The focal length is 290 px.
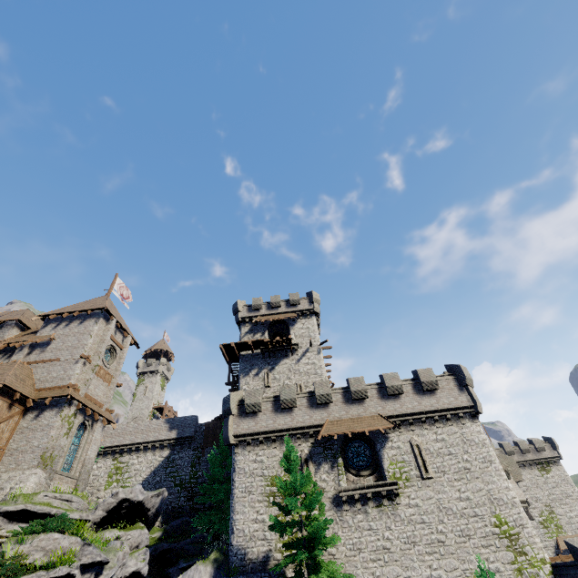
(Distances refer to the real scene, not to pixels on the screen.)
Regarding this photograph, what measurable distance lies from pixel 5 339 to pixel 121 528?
20.3 m

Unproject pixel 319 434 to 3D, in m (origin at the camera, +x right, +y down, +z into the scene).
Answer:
(2.29, 11.24, 22.19)

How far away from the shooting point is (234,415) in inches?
962

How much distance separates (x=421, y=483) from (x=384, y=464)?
8.71 ft

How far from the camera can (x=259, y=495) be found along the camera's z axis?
20861mm

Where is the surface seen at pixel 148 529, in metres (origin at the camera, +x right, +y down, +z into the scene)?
(-11.93, 20.59, 24.70)

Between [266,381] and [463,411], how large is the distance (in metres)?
18.7

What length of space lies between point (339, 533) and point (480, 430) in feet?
42.7

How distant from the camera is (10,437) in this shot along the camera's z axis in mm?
21536

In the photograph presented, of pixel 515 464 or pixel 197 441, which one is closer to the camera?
pixel 515 464

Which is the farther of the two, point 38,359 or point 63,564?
point 38,359

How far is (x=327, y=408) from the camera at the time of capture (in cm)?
2423

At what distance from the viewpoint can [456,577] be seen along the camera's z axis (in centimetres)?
1735

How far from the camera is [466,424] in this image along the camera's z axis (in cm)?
2290

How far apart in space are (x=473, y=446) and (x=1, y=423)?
114 feet

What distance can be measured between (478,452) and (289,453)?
1426 centimetres

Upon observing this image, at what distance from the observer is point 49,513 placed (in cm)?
1856

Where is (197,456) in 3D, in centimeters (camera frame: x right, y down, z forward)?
(-1105, 2033, 3494)

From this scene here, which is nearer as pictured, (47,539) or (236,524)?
(47,539)

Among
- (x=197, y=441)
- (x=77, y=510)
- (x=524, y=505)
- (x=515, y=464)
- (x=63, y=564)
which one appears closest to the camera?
(x=63, y=564)

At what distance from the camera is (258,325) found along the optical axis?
37663 millimetres

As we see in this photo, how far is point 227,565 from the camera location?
18706 millimetres

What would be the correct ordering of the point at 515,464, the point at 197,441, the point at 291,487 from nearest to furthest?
the point at 291,487, the point at 515,464, the point at 197,441
